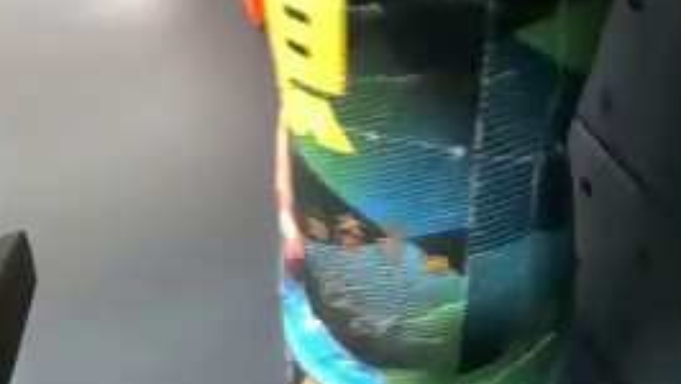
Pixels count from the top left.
The spot at [32, 62] — depth (millimetres)? Format: JSON -> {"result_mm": 356}
More than 200 mm between the camera and the spot at [364, 1]? Format: JSON -> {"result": false}
Need the closer of the spot at [449, 90] and the spot at [497, 334] to the camera. Format: JSON -> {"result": "spot at [449, 90]"}
From the camera, how far is the spot at [459, 172] (millimetres)? Format: JSON -> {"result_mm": 120}
Order the spot at [211, 29] and the spot at [380, 275] by distance to the camera: which is closest? Format: JSON -> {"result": "spot at [380, 275]"}
